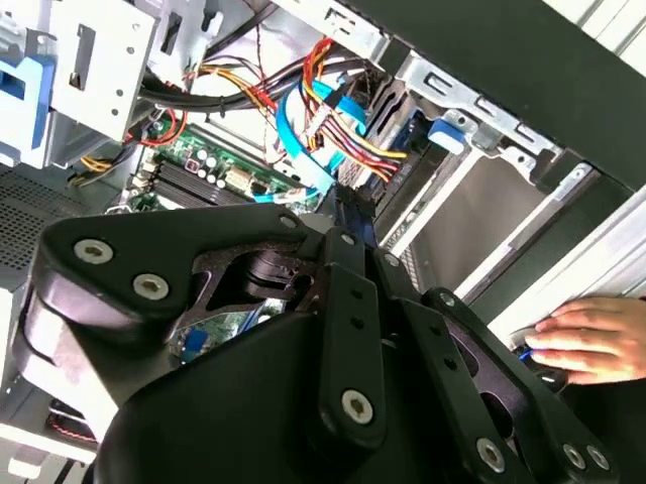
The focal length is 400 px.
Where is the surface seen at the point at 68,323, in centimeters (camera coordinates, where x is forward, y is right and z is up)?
(6.7, -4.3, -1.4)

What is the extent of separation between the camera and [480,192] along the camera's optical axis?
287 millimetres

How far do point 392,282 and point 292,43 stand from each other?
25.2 cm

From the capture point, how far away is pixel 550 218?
0.191m

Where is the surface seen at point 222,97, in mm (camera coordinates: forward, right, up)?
(279, -69, 100)

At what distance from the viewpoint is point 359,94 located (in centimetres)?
29.6

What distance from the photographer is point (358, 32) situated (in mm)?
154

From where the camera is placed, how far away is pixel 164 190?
360 millimetres

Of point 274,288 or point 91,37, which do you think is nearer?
point 274,288

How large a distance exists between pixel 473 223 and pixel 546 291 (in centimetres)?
21.7

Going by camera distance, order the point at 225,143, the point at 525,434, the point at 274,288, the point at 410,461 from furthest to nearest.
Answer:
the point at 225,143
the point at 274,288
the point at 525,434
the point at 410,461

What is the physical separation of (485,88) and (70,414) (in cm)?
38.9

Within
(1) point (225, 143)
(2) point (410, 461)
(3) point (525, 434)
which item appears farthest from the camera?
(1) point (225, 143)

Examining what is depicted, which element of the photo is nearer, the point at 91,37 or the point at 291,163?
the point at 91,37

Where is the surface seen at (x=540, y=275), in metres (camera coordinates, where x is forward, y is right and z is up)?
(0.204, 0.112, -0.018)

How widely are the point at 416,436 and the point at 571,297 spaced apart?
433 millimetres

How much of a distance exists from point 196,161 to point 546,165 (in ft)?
0.878

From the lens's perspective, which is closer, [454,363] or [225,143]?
[454,363]

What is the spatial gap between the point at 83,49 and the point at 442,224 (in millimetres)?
262

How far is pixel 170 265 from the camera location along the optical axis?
7.7cm

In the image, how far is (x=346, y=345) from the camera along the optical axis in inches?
2.96

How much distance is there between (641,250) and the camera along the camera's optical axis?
389 millimetres

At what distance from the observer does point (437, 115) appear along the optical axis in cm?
18.1
